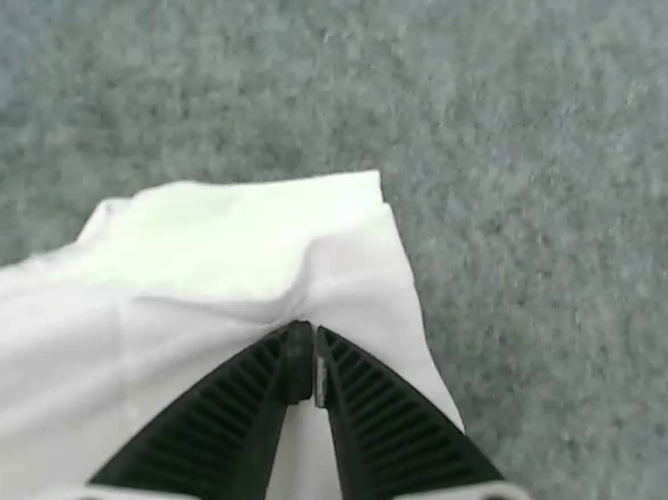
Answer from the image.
When you look at this picture and think about how far things are from the camera, which would you say is nearer, the surface at 158,365 or the surface at 639,90?
[A] the surface at 639,90
[B] the surface at 158,365
B

Tell me the distance from the viewpoint to the folded white fabric shirt at 234,254.
[A] 55.3 centimetres
[B] 25.9 centimetres
[C] 5.7 centimetres
[D] 12.1 centimetres
D

Taking 6 centimetres as the threshold, is the surface at 472,244 beyond it from the camera?
[A] No
[B] Yes
B

If I drew a straight line from the surface at 158,365 to the folded white fabric shirt at 234,254, how long would it be?
[A] 6.6 centimetres
[B] 14.4 centimetres
[C] 3.0 centimetres
[D] 1.4 centimetres
C

For this image, is the camera closer to the surface at 89,219 or not, when compared with the surface at 416,267?
[A] Yes
[B] No
A

If I'm looking through this camera, how far away is the surface at 397,489?
[A] 8.0 centimetres
[B] 13.3 centimetres
A

Where along the depth axis is the surface at 311,240, counting from the camera?
[A] 5.9 centimetres
[B] 8.6 centimetres
[C] 18.2 centimetres
[D] 12.5 centimetres
D

